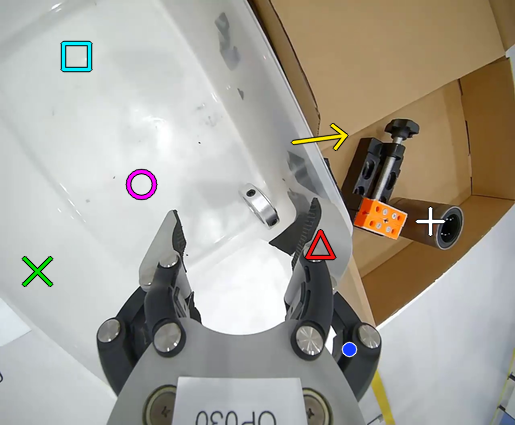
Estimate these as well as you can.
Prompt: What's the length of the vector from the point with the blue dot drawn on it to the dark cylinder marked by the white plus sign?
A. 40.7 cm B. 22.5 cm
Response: B

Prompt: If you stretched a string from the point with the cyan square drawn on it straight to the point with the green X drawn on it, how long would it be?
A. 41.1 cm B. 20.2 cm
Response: B

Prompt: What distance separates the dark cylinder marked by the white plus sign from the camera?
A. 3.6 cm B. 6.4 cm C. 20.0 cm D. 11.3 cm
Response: C

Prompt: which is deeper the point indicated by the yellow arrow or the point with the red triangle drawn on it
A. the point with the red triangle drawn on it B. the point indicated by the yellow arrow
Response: B

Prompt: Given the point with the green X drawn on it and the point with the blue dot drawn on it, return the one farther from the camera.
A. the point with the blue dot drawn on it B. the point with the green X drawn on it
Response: B

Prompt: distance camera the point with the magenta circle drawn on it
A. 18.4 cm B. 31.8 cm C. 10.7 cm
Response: A

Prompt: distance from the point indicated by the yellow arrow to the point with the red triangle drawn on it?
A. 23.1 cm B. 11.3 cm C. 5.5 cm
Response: B

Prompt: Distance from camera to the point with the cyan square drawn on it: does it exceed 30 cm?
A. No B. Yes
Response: A

